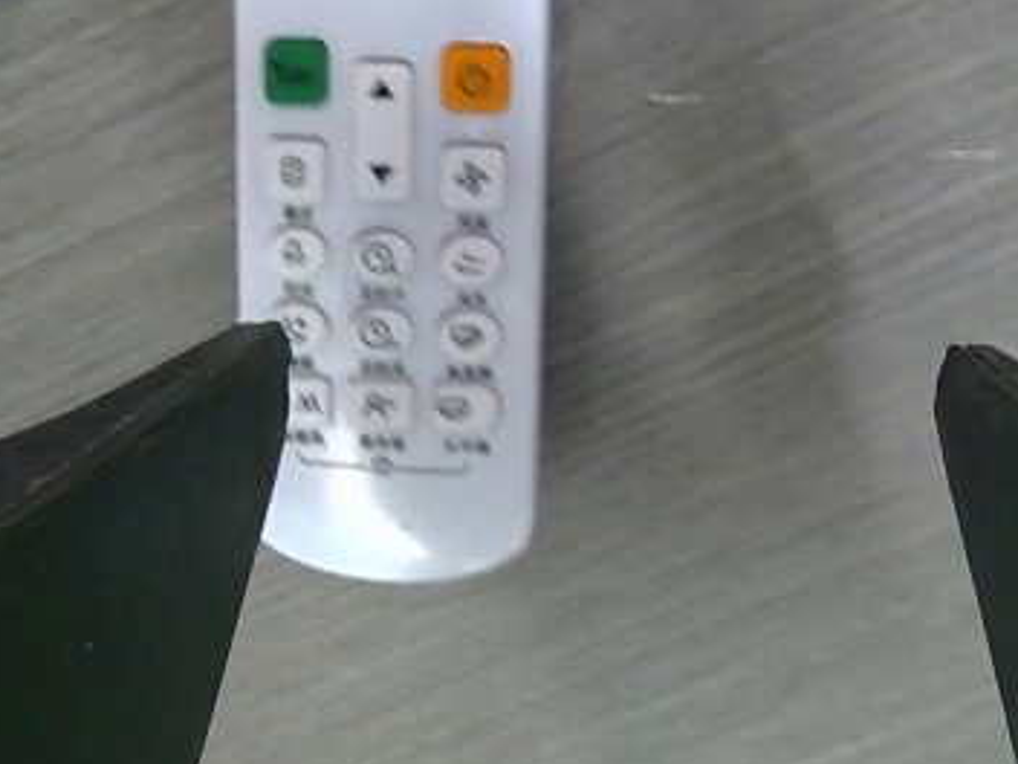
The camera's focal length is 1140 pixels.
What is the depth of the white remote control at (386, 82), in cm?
16.5
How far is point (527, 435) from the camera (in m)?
0.169
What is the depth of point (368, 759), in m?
0.201
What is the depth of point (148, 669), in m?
0.108
